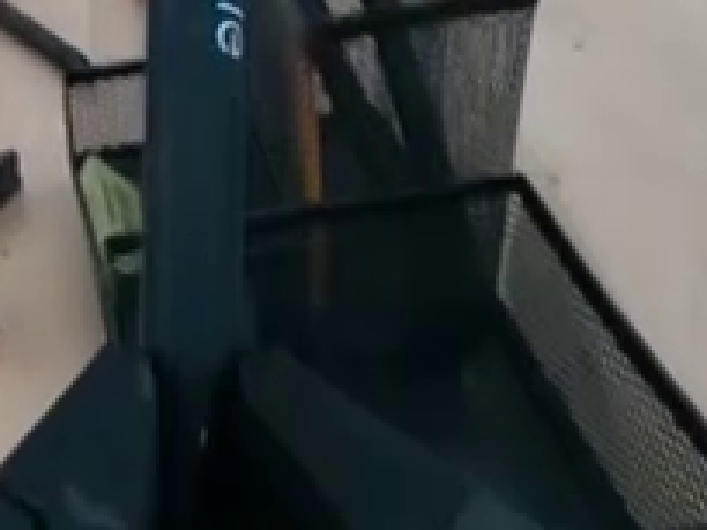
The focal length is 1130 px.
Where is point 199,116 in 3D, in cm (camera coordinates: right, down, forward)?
(-1.4, -1.3, 10.0)

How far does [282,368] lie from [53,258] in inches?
9.69

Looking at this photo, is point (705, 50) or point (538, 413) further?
point (705, 50)

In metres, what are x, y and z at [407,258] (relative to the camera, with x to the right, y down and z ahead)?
(0.011, -0.002, 0.283)

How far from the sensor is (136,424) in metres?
0.084

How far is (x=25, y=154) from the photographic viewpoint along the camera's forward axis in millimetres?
370

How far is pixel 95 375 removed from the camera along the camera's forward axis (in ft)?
0.308

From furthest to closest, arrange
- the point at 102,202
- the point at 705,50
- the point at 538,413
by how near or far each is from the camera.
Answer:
the point at 705,50 → the point at 102,202 → the point at 538,413

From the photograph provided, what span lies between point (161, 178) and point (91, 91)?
24.9cm

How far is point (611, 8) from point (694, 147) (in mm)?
91

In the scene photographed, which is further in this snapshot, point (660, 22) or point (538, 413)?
point (660, 22)

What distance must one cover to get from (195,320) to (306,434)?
0.019 meters

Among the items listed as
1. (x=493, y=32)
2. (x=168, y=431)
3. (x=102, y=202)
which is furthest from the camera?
(x=102, y=202)

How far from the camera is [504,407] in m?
0.292

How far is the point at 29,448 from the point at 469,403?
221 mm

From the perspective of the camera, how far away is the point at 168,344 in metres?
0.098

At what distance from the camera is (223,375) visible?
3.90 inches

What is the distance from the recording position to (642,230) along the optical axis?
0.354 m

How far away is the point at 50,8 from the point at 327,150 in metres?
0.226

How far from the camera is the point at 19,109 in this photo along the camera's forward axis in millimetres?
390

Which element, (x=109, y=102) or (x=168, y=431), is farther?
(x=109, y=102)

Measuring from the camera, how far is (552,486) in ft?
0.905

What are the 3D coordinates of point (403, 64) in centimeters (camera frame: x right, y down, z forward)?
(1.0, -4.5, 25.6)
